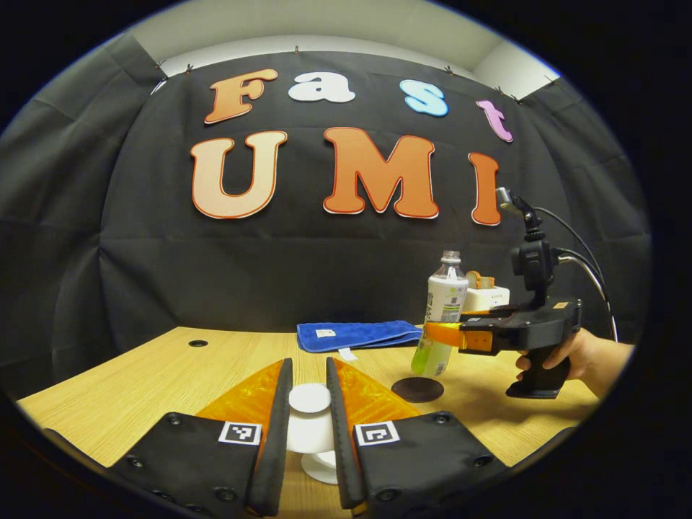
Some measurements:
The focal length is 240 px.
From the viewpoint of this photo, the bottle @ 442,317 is 29 cm away.
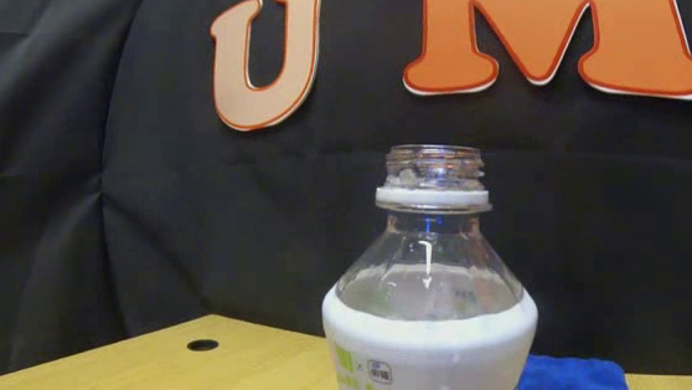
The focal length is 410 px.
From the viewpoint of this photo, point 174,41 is 64 cm away.
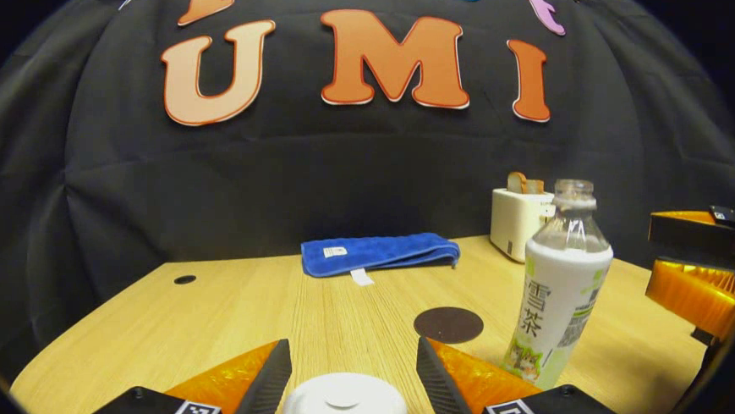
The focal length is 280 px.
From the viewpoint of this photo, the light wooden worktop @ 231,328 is 32 cm away.
